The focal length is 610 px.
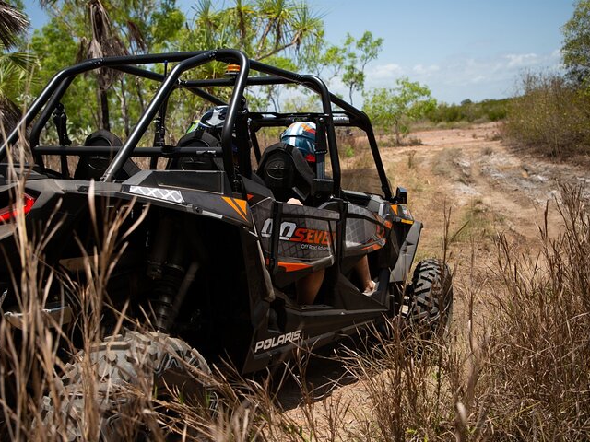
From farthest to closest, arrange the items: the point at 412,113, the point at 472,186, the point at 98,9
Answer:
the point at 412,113 → the point at 472,186 → the point at 98,9

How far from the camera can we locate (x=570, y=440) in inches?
95.8

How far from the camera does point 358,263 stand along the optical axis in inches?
179

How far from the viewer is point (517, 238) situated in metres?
9.29

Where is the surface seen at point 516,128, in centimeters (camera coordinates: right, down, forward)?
(703, -294, 1928)

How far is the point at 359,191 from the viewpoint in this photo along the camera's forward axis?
5.59 meters

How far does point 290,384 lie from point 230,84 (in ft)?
7.17

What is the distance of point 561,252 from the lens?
10.5ft

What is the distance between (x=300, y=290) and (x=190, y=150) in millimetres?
1268

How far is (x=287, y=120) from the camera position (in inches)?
180

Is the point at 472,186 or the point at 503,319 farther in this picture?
the point at 472,186

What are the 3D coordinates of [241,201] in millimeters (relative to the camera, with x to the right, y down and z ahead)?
(-257, -94, 2885)

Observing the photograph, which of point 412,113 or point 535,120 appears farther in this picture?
point 412,113

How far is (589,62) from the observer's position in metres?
14.6

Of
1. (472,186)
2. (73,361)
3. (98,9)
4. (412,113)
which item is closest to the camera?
(73,361)

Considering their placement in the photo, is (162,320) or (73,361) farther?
(162,320)

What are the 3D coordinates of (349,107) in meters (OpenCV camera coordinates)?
(0.41, -0.86, 4.57)

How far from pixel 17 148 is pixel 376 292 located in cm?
269

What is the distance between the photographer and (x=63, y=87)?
3.64 meters

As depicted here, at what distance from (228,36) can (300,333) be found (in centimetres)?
1283

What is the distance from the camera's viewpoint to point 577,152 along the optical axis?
14761 millimetres

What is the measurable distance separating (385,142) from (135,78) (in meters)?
11.5

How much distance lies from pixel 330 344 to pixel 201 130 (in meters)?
2.30
